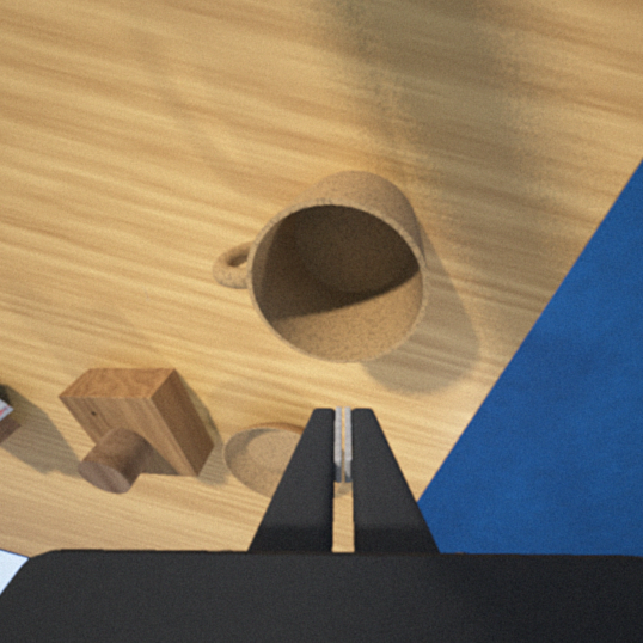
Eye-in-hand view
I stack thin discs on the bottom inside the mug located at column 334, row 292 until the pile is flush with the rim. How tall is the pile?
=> ~6.2 cm
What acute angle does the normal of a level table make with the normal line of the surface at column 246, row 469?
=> ~49 deg
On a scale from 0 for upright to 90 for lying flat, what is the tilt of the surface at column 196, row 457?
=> ~0 deg
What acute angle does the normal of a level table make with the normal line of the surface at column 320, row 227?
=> ~0 deg
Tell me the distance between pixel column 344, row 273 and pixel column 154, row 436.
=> ~20.9 cm
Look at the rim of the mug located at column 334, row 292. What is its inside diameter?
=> ~7.1 cm
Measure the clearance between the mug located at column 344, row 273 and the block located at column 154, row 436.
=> ~13.6 cm
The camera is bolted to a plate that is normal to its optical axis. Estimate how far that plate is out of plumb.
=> ~55 deg
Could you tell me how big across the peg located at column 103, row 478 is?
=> ~4.2 cm
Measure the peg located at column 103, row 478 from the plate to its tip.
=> ~3.1 cm
